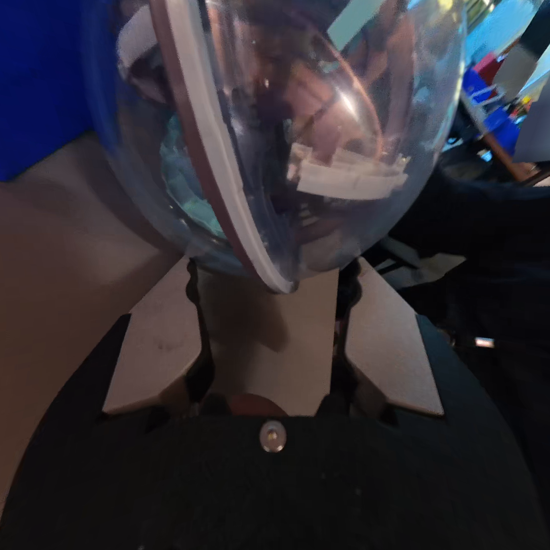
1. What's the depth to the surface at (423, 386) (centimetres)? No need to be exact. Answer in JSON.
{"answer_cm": 6}
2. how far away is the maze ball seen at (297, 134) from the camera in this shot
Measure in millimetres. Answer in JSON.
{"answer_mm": 62}
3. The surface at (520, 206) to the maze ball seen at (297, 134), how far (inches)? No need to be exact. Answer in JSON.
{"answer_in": 16}
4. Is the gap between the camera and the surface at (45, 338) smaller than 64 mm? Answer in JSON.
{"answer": false}
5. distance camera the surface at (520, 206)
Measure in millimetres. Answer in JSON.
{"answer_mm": 311}
